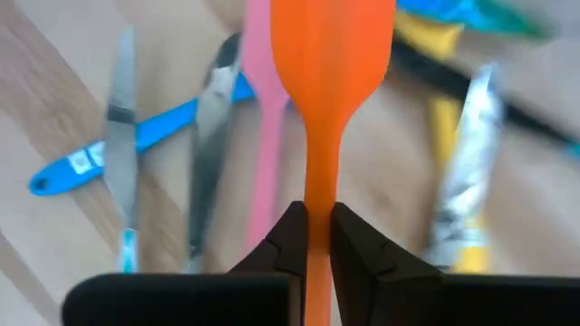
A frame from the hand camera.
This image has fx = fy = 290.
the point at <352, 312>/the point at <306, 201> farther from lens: the point at <306, 201>
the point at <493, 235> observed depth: 17.3 centimeters
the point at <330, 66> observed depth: 8.8 centimeters
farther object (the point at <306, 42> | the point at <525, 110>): the point at <525, 110>
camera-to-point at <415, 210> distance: 17.3 centimeters
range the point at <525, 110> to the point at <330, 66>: 14.5 centimeters
